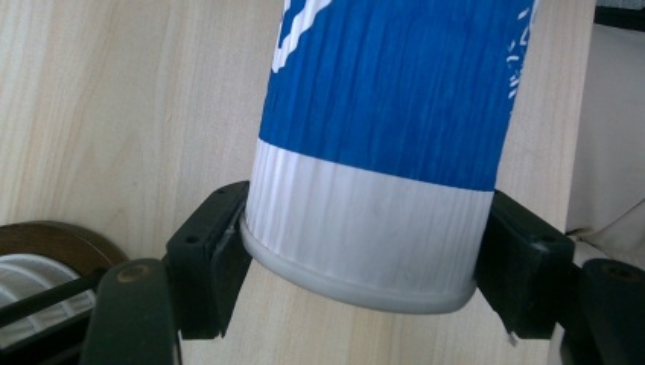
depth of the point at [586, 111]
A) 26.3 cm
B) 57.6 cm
A
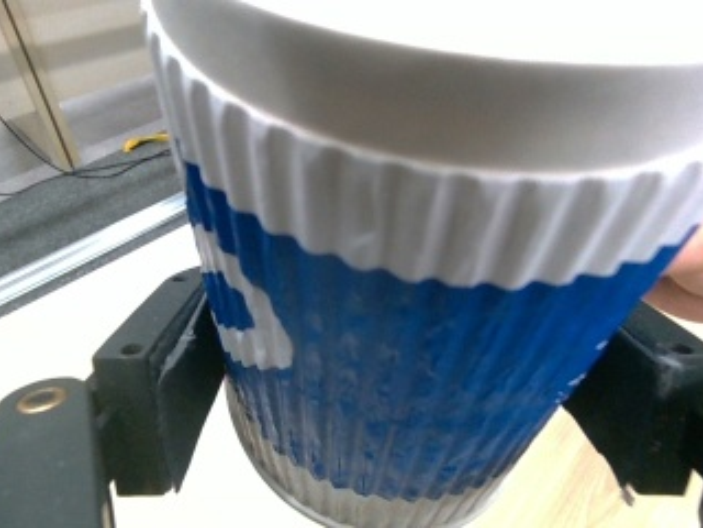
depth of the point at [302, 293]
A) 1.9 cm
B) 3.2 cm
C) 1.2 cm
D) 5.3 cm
D
